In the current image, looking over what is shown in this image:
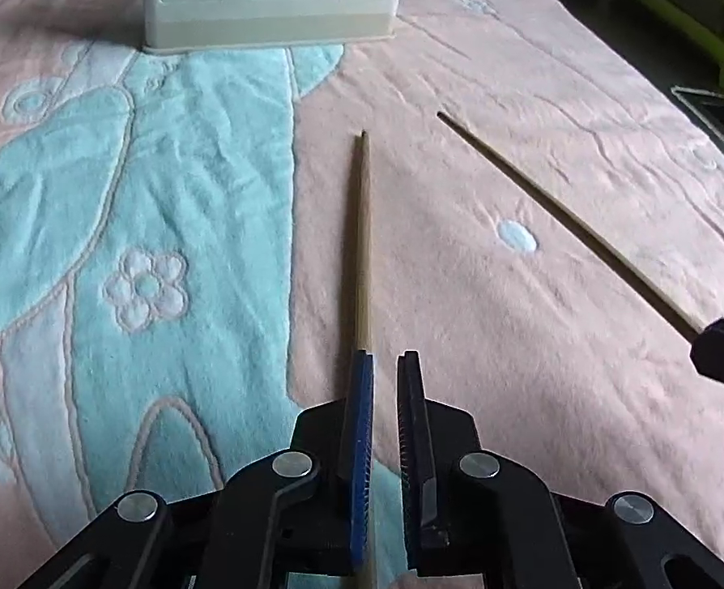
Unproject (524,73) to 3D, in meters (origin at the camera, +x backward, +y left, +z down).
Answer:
(-0.351, -0.128, -0.172)

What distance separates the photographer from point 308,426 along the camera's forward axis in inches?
3.91

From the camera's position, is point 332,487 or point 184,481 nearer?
point 332,487

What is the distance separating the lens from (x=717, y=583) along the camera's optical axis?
50mm

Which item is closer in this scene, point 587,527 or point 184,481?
point 587,527

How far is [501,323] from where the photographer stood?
20.3 cm

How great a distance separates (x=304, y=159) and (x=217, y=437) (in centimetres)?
14.8

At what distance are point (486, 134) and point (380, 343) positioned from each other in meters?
0.165

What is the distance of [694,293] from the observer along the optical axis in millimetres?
229

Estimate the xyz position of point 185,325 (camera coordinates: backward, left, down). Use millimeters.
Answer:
(-182, 67, 13)

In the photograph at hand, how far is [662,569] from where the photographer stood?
53 mm

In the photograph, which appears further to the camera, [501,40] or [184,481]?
[501,40]

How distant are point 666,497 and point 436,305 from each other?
127 millimetres

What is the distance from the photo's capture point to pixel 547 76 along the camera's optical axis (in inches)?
13.92

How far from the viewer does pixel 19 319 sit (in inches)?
6.61

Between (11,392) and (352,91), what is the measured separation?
250 millimetres

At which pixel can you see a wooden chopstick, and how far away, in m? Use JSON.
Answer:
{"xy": [551, 202], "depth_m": 0.253}

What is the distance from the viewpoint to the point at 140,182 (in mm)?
220
